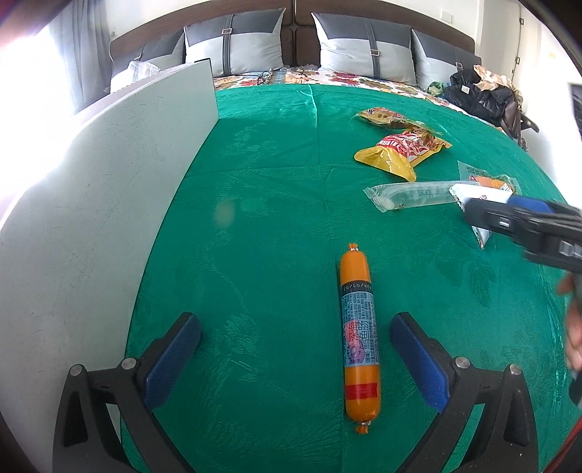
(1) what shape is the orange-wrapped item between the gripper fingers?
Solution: long thin cylinder, pinched at the ends
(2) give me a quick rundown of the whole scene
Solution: A surface covered in green cloth has a thin orange-wrapped stick near the gripper and several shiny snack-style packets further back. Grey cushions line the far side, and a white surface runs along the left. Another black gripper-like device and part of a hand show at the right edge.
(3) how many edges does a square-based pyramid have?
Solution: 8 edges
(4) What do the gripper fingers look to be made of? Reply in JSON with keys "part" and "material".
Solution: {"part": "gripper fingers", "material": "black plastic"}
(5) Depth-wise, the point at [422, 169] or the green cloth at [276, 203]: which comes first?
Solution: green cloth at [276, 203]
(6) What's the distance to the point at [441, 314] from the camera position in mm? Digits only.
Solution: 110
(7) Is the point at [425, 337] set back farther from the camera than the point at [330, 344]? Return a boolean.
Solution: false
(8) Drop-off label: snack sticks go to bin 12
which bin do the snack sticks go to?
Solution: The snack sticks go to bin 12.
